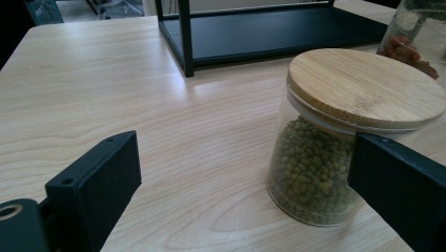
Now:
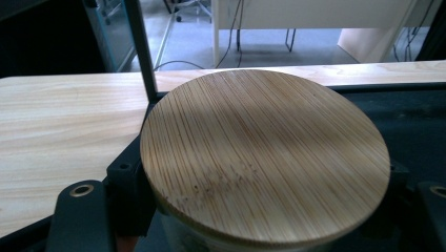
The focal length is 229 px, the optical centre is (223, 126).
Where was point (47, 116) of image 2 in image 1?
[97, 34]
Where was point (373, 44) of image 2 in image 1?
hidden
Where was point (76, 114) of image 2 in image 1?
[115, 32]
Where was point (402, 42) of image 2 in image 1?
hidden
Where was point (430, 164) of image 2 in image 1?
[297, 25]
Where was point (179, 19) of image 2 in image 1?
[108, 18]
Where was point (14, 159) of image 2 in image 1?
[97, 46]
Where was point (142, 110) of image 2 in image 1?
[155, 28]
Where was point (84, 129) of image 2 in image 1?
[127, 36]
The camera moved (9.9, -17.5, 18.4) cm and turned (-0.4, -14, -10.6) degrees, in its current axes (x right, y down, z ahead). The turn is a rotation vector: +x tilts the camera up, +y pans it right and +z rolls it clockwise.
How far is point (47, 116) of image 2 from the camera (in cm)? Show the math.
In image 1: (97, 34)
Lens distortion: small
Corrected for the turn = (97, 34) rotated by (0.4, 14, 10.6) degrees = (179, 25)
Shift in x = 179 - 47 = 132 px
Pixels from centre = 179 - 223 = -44 px
Depth = (focal length × move right - pixels from centre × move ahead) / shift = (229 × 9.9 - (-44) × 18.4) / 132 = (2267.1 - (-809.6)) / 132 = 3076.7 / 132 = 23.3 cm
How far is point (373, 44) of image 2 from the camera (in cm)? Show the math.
In image 1: hidden, so can't triangulate
Estimated depth ≈ 159.2 cm
